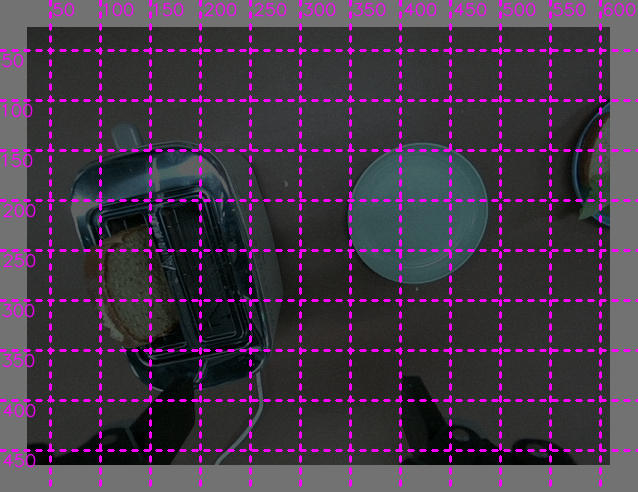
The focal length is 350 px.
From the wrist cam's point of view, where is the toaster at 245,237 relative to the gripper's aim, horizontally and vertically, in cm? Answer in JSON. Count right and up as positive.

{"right_cm": -6.2, "up_cm": 5.9}

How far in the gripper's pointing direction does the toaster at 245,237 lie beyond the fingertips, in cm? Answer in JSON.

{"answer_cm": 17.7}

